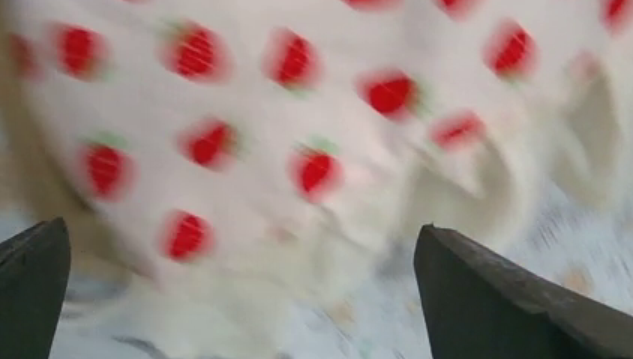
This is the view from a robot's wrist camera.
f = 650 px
[request] Farther one, the spot at pixel <507, 132> or the spot at pixel <195, 18>?
[reply] spot at pixel <507, 132>
[request] Work out how far the spot at pixel <480, 168> is from the camera's viewpoint. In cm, please.
[reply] 23.9
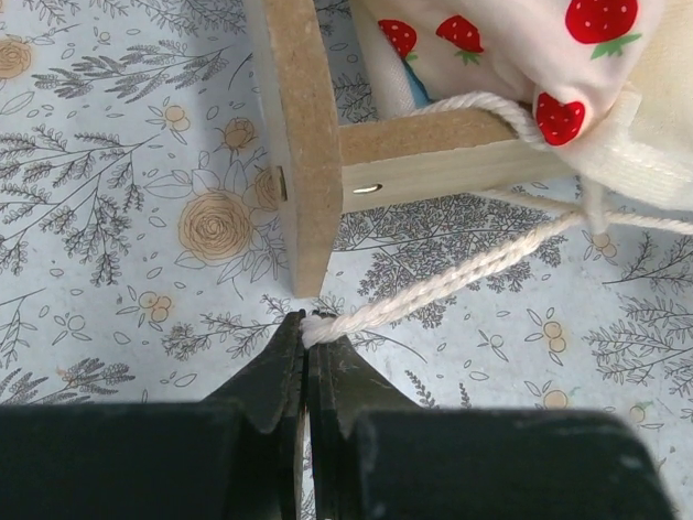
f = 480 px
[request] Farther one, the spot at pixel <626, 163> or the spot at pixel <231, 201>?
[reply] spot at pixel <231, 201>
[request] Work out how far the spot at pixel <386, 467> is from the camera's viewpoint. In cm, please.
[reply] 3.1
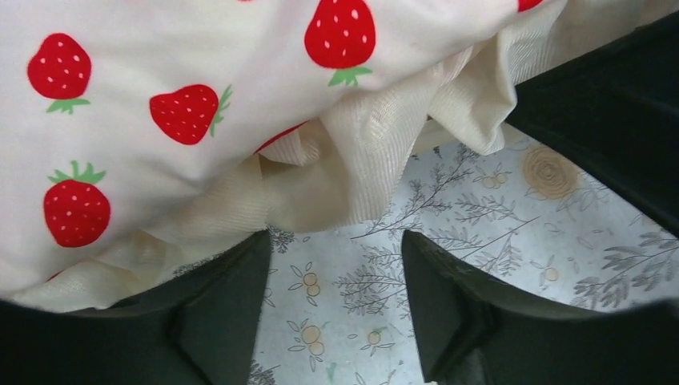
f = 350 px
[request] Farther one, the spot at pixel <52, 63> or the spot at pixel <326, 303>?
[reply] spot at pixel <326, 303>
[request] Work out how far the spot at pixel <398, 154> is from the camera's viewpoint. In cm, please.
[reply] 10.2
